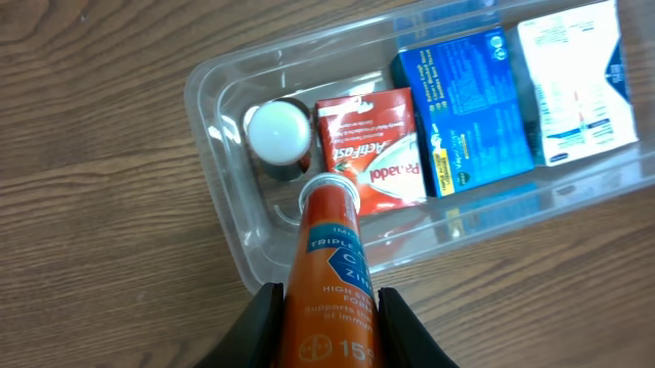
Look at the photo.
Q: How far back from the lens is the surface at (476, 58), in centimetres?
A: Estimated at 24.3 centimeters.
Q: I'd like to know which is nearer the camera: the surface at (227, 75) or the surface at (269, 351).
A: The surface at (269, 351), by the look of it.
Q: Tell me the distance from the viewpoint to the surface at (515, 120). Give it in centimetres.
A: 24.4 centimeters from the camera.
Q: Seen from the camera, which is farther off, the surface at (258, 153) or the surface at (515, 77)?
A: The surface at (515, 77) is further away.
